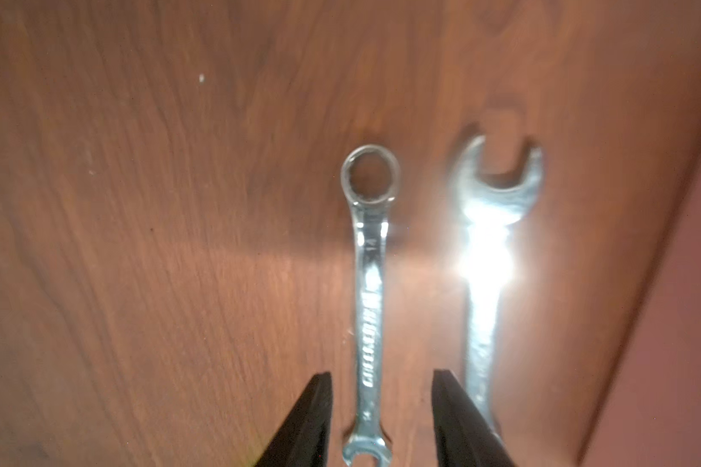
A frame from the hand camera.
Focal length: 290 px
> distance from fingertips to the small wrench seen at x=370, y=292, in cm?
Roughly 4.1 centimetres.
